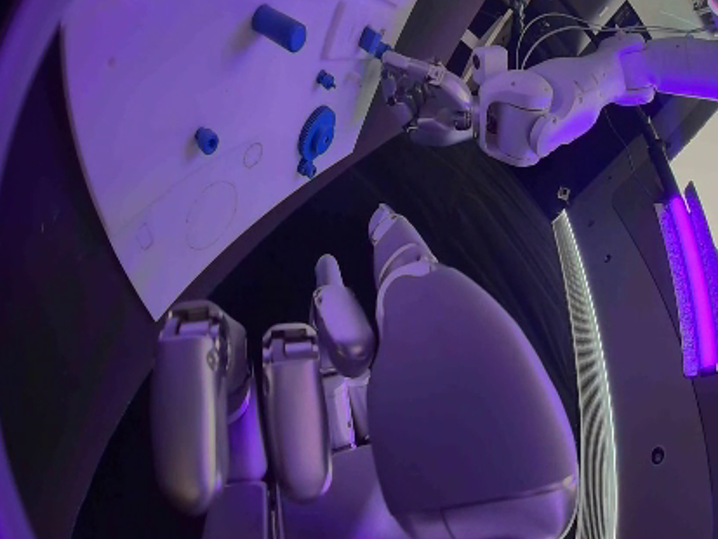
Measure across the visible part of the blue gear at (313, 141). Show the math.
Real size ≈ 7.5 cm
Opposite edges: (299, 170), (329, 110)
Size in pixels = √((329 - 299)² + (170 - 110)²) = 67 px
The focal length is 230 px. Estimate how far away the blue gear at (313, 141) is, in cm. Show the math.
Distance = focal length · real size / size in pixels = 230 · 7.5 / 67 = 25.7 cm
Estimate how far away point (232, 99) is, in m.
0.12
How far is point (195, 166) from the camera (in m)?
0.12
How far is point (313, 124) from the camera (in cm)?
23.5
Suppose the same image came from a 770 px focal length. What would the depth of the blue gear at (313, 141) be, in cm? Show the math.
Distance = focal length · real size / size in pixels = 770 · 7.5 / 67 = 86.2 cm
